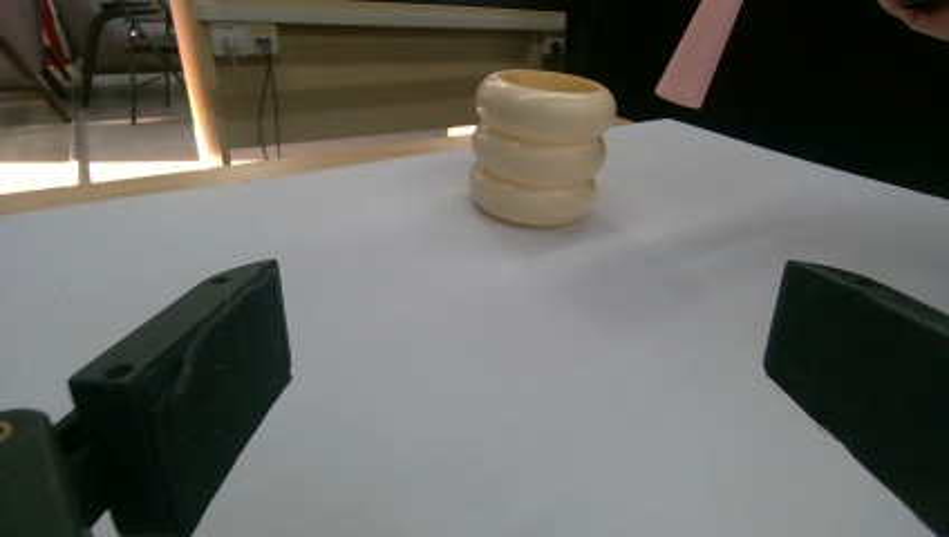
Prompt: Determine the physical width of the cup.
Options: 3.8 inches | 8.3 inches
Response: 3.8 inches

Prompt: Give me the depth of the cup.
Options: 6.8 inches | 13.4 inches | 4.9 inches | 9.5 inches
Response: 13.4 inches

